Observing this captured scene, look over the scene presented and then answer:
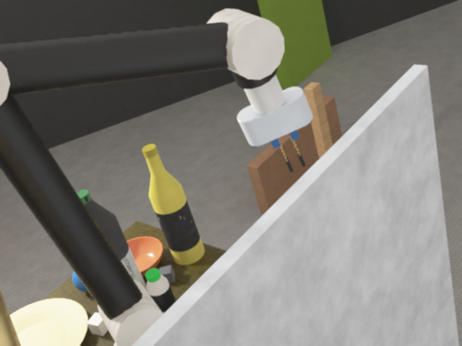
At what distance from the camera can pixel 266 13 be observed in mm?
3588

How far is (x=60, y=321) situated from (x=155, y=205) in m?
0.337

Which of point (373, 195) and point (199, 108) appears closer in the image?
point (373, 195)

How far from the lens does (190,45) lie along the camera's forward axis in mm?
1070

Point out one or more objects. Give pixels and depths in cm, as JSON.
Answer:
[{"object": "cube", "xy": [97, 325], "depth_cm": 139.7}, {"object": "bottle", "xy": [159, 290], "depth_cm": 137.3}]

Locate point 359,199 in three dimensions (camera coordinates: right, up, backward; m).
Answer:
(0.166, -0.034, -0.856)

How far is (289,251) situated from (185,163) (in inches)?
105.59

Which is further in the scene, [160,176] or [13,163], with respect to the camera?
[160,176]

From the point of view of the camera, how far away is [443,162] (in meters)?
2.850

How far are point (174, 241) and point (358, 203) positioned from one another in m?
0.723

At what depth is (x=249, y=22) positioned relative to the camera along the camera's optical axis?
107.9cm

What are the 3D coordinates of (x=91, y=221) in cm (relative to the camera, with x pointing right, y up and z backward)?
(-23.9, -8.4, -113.9)

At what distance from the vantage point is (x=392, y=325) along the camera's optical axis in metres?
0.997

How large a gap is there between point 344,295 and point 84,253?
18.87 inches

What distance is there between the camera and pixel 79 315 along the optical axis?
1.464m

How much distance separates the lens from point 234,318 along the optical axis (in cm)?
69.9

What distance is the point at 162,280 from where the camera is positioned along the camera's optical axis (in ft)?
4.524

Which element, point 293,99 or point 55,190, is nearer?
point 55,190
